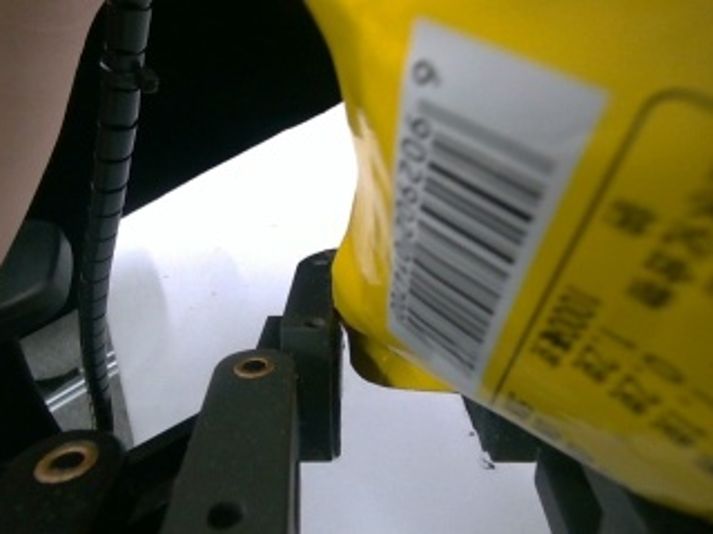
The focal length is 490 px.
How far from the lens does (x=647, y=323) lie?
5.0 cm

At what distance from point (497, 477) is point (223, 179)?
0.290 metres

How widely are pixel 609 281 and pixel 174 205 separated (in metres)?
0.362

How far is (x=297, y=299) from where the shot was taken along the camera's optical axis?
98 mm

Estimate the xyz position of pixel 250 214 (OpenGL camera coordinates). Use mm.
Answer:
(-74, 36, -337)

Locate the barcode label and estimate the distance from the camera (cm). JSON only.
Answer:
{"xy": [466, 223], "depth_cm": 5.1}

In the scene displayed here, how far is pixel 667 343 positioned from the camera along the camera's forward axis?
0.049m

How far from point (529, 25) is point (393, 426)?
0.187 m

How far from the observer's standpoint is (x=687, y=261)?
0.045 m

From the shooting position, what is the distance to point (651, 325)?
0.050 metres

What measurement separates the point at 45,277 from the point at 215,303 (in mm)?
87

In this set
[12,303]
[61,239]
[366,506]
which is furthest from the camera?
[61,239]

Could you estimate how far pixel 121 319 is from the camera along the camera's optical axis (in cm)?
30.1

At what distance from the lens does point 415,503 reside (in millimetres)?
185

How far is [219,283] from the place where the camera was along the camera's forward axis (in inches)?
11.73

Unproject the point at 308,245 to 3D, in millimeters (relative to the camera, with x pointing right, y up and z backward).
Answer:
(-30, 13, -301)

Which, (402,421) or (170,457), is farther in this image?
(402,421)

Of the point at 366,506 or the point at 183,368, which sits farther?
the point at 183,368
